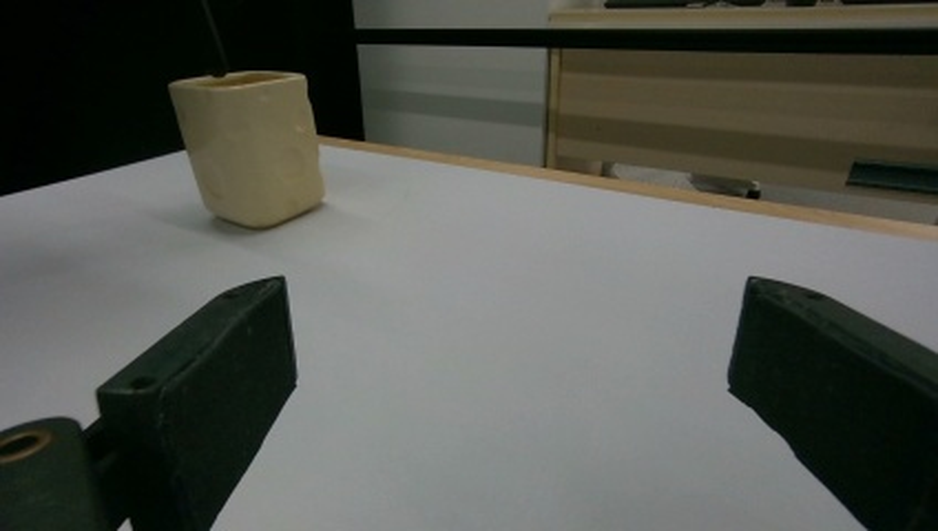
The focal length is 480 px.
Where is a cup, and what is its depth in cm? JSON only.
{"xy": [242, 111], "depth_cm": 33.9}
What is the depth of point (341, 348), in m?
0.249
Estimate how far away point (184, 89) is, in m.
0.342
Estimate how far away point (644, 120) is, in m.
1.388
